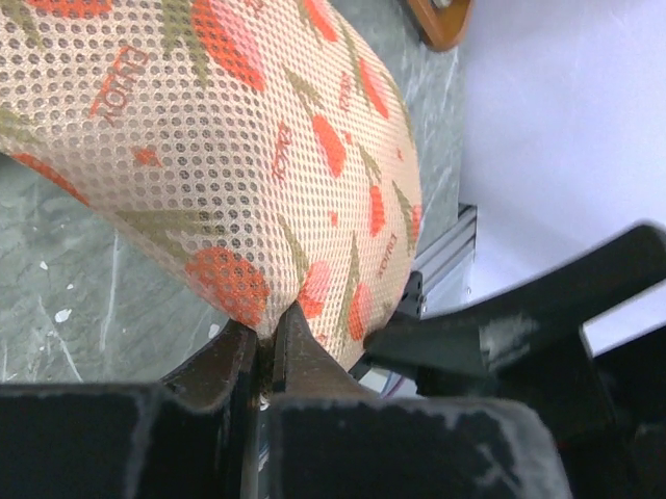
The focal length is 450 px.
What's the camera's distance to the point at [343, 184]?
16.1 centimeters or so.
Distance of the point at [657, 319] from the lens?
60.6 centimeters, roughly.
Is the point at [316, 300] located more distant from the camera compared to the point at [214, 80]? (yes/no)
yes
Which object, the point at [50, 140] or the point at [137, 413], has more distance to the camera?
The point at [50, 140] is farther.
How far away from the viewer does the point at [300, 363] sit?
It's about 8.8 centimeters away.
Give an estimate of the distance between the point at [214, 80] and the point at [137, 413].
I'd say 9.6 centimeters.
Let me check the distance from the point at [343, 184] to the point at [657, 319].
The distance is about 61.5 centimeters.
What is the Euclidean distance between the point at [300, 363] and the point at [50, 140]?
About 7.7 centimeters apart.
